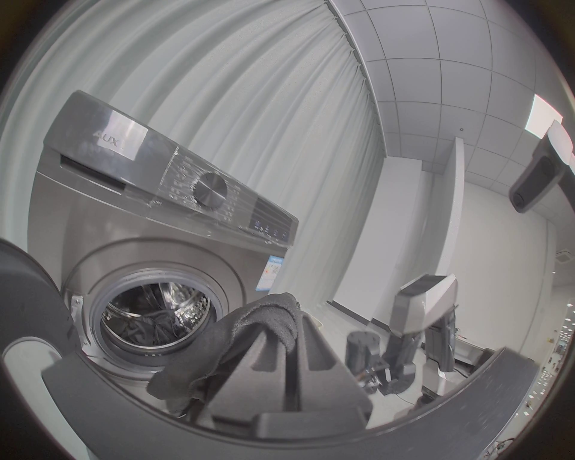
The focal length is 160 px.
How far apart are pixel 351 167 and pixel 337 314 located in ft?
6.768

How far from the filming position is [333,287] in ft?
7.458

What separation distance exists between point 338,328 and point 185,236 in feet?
6.633

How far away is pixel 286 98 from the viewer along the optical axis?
78.9cm

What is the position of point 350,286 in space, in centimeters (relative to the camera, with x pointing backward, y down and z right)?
(-237.8, 94.3, 104.0)

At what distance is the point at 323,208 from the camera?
1382 mm

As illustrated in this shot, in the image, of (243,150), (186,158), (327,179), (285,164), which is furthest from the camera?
(327,179)

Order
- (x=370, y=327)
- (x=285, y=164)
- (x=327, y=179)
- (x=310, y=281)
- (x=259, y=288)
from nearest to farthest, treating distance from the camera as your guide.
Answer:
(x=259, y=288)
(x=285, y=164)
(x=327, y=179)
(x=310, y=281)
(x=370, y=327)

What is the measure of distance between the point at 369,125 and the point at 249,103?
183.6 centimetres

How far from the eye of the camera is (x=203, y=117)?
0.569 m

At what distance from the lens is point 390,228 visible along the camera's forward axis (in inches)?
88.24

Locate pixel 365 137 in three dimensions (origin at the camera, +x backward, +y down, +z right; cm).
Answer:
(-169.8, -119.0, 101.4)

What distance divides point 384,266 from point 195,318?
2546 mm

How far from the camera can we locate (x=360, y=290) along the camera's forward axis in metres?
2.283

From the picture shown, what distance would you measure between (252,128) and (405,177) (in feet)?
9.052

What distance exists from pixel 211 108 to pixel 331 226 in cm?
143.2

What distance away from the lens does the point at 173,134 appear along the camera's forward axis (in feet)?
1.576

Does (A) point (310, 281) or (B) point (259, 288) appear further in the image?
(A) point (310, 281)

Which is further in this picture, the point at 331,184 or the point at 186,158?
the point at 331,184

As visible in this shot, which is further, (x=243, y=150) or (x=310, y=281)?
(x=310, y=281)

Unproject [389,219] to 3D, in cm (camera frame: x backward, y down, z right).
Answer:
(-227.6, -17.5, 168.5)

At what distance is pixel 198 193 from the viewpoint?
231 mm

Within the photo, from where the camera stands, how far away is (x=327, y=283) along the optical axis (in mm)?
2061
